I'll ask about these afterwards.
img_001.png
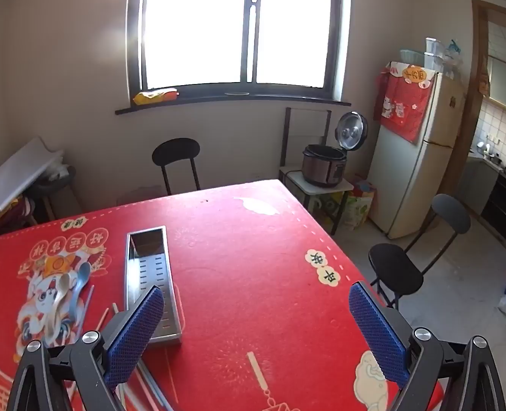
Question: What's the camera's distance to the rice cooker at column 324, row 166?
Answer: Around 132.6cm.

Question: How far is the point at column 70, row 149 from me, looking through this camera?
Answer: Around 103.6cm.

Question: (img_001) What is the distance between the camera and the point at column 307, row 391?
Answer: Around 26.7cm.

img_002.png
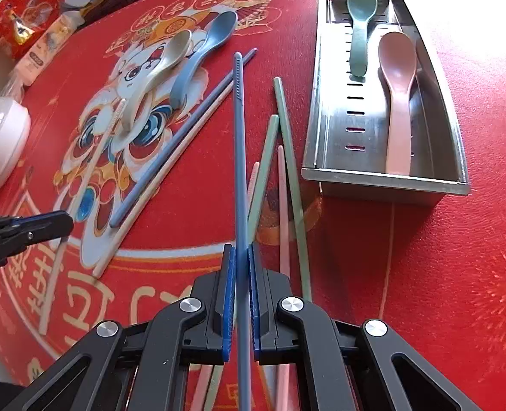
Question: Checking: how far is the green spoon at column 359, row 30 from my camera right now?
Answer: Around 19.2cm.

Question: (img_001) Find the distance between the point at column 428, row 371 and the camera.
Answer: Around 4.3cm.

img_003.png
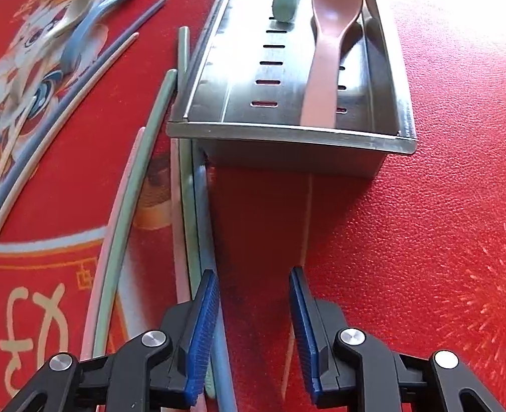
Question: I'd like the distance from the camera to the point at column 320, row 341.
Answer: Around 7.7cm.

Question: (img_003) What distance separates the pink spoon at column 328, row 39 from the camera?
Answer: Around 15.1cm.

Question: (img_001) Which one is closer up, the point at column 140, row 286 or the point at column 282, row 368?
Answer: The point at column 282, row 368.

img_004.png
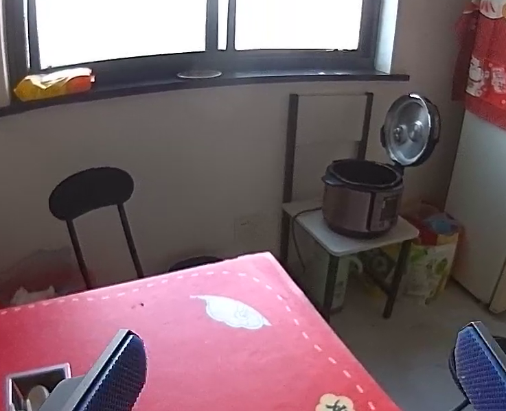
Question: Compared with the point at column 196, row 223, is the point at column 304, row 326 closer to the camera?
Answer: Yes.

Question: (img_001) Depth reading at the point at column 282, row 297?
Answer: Around 42.2cm.

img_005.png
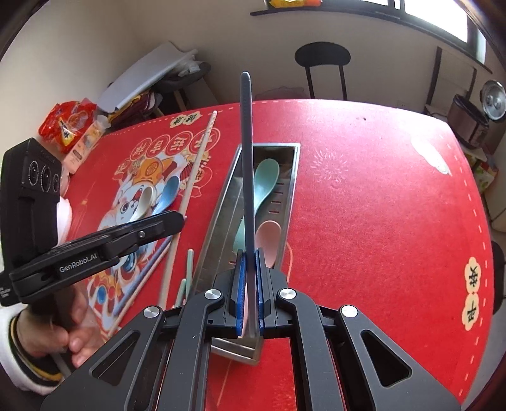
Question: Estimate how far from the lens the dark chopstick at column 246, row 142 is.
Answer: Around 9.4cm.

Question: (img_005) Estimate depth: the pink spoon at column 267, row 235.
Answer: Around 23.5cm.

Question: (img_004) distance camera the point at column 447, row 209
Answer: Around 183.9cm.

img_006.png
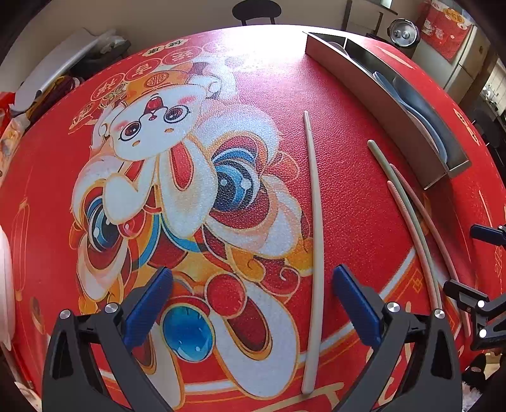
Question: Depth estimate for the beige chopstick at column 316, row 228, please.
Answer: Around 12.2cm.

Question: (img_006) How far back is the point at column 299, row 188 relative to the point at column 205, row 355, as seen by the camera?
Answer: Around 4.1cm.

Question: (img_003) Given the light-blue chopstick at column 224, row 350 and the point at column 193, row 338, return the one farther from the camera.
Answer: The light-blue chopstick at column 224, row 350.

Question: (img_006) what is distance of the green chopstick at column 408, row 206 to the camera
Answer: Around 12.4cm.

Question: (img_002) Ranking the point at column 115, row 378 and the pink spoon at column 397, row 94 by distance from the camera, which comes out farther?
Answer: The pink spoon at column 397, row 94.

